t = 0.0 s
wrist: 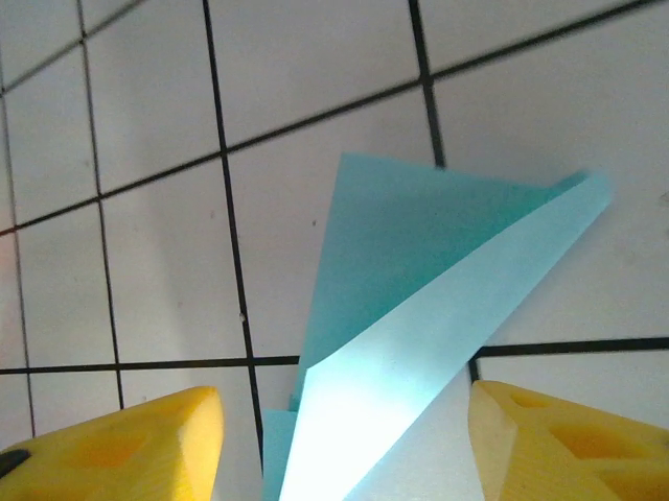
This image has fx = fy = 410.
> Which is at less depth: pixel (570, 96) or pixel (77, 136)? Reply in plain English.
Of pixel (570, 96) and pixel (77, 136), the camera is closer to pixel (570, 96).
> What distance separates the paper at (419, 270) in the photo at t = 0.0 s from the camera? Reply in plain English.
The camera sees the paper at (419, 270) in the photo at t = 0.0 s at a depth of 152 mm.
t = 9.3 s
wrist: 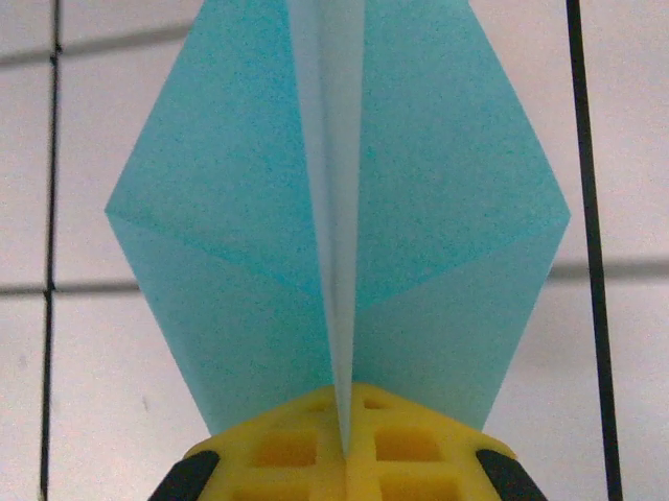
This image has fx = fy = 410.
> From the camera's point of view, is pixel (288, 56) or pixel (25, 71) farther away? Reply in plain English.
When pixel (25, 71) and pixel (288, 56) are compared by camera distance, the farther is pixel (25, 71).
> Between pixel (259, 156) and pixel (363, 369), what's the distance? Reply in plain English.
Going straight from pixel (259, 156) to pixel (363, 369) covers 48 mm.
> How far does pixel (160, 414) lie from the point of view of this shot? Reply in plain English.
Looking through the camera, pixel (160, 414) is about 151 mm away.
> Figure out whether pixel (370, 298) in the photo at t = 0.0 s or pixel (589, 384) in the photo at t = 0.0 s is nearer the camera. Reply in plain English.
Between pixel (589, 384) in the photo at t = 0.0 s and pixel (370, 298) in the photo at t = 0.0 s, the lens is nearest to pixel (589, 384) in the photo at t = 0.0 s.
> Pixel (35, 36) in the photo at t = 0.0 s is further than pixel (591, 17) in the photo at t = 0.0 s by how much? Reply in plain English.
Seen from the camera, pixel (35, 36) in the photo at t = 0.0 s lies further off than pixel (591, 17) in the photo at t = 0.0 s by about 149 mm.
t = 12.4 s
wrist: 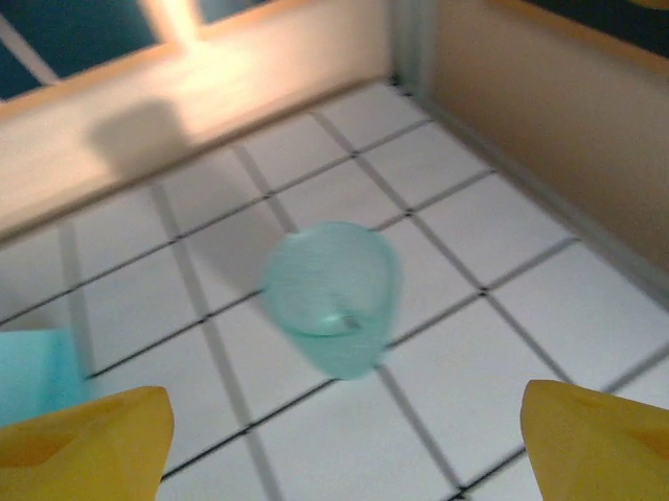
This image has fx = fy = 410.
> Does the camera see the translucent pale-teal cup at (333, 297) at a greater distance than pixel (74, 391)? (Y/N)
N.
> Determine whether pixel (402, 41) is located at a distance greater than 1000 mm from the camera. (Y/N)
N.
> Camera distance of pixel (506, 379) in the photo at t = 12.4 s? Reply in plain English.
Pixel (506, 379) in the photo at t = 12.4 s appears at a camera distance of 278 mm.
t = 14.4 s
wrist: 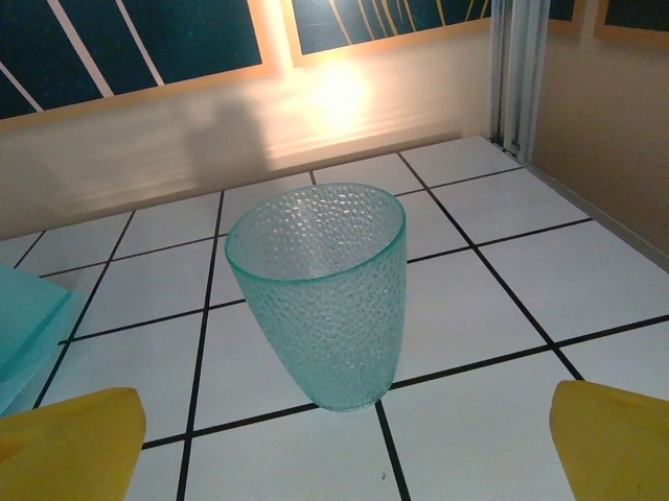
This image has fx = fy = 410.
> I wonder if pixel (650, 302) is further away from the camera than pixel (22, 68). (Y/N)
N.
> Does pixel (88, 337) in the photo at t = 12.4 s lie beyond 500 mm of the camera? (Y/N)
N.
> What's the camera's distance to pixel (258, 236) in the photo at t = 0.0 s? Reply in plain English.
Pixel (258, 236) in the photo at t = 0.0 s is at a depth of 188 mm.
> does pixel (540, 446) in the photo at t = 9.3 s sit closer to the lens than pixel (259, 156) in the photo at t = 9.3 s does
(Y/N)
N.
